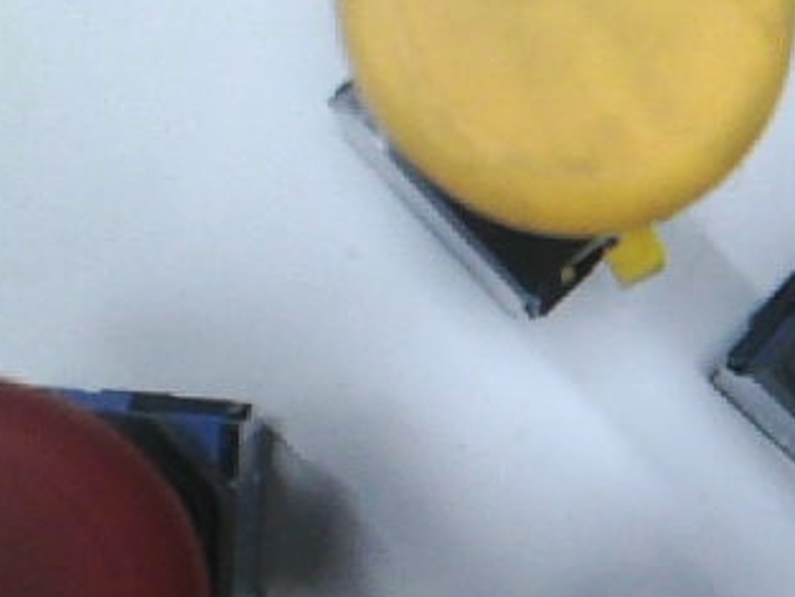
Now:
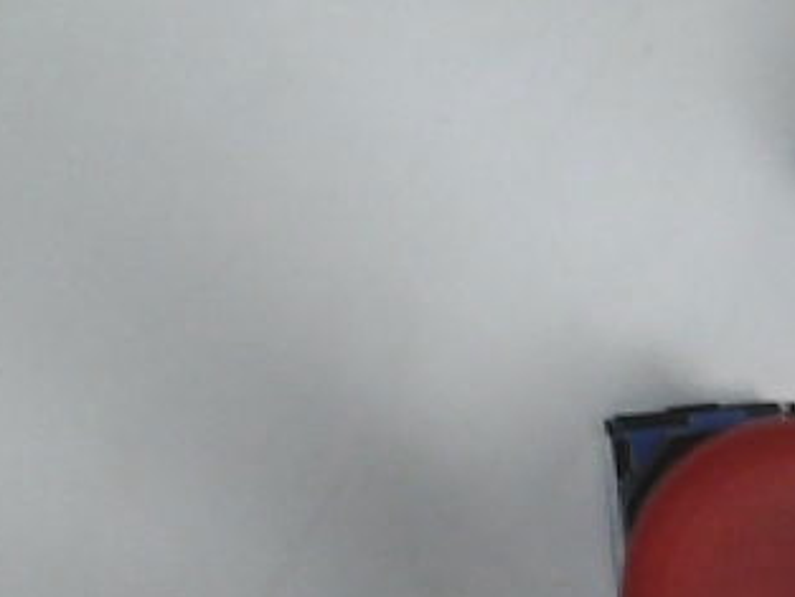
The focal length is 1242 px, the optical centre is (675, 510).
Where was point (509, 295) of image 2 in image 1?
out of view
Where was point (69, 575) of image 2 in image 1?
out of view
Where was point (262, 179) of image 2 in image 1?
out of view
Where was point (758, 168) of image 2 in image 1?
[283, 121]
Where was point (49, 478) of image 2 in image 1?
out of view
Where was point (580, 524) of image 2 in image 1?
out of view
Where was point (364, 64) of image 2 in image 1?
out of view
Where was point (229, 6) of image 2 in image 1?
out of view
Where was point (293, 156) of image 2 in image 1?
out of view
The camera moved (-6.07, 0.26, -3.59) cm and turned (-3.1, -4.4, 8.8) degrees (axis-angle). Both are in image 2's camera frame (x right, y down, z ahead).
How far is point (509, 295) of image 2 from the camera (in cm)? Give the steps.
In image 1: out of view, so can't triangulate
Estimated depth ~ 20.0 cm
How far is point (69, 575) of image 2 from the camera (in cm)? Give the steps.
In image 1: out of view, so can't triangulate
Estimated depth ~ 19.5 cm
